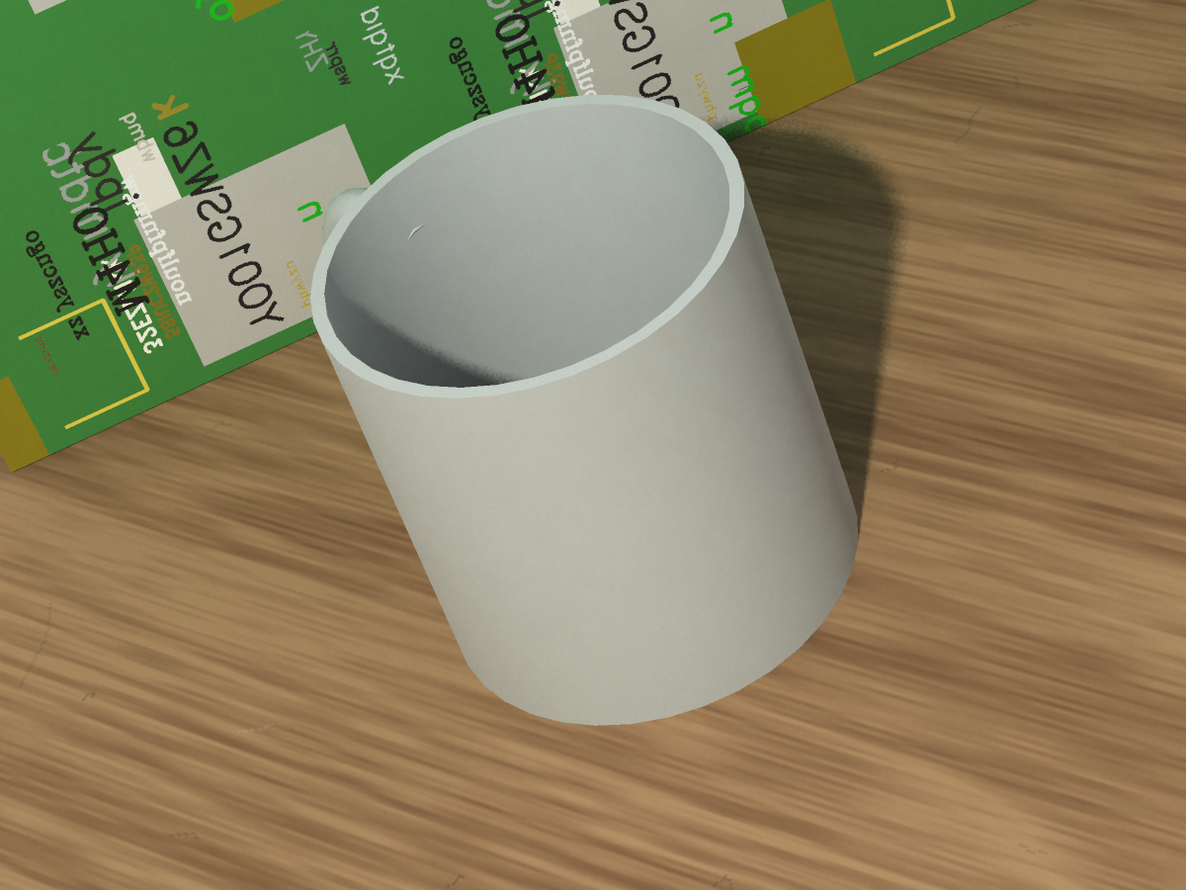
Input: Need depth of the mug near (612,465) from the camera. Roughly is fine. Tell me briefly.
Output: 739 mm.
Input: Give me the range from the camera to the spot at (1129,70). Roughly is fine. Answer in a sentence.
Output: I'd estimate 897 mm.
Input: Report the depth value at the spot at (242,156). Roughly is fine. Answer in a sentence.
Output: Its depth is about 877 mm.
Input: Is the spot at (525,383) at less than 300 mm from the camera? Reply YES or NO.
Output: NO
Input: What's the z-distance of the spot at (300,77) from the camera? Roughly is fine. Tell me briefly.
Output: Approximately 870 mm.
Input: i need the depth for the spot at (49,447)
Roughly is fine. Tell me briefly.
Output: Roughly 907 mm.
